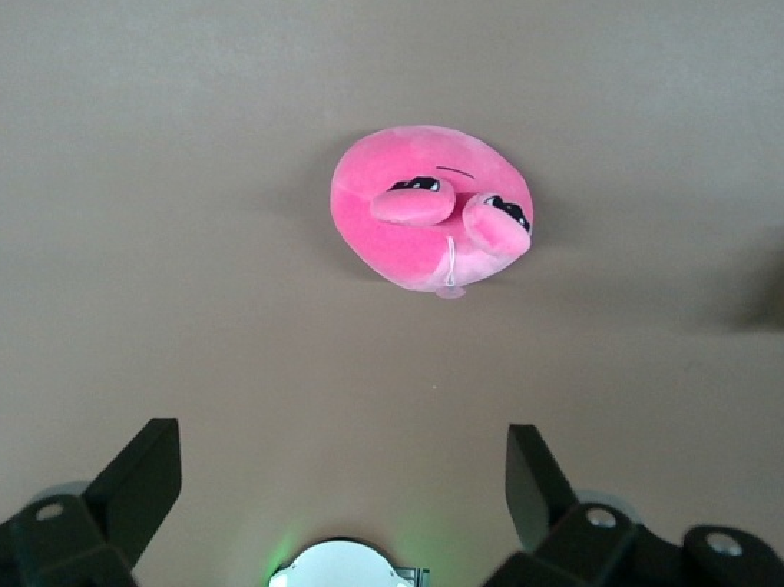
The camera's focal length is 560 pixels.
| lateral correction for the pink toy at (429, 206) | Right |
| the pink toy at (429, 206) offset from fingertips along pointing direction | 249 mm |
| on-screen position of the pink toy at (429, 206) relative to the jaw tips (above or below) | Above |
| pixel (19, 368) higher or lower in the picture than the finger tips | Higher |
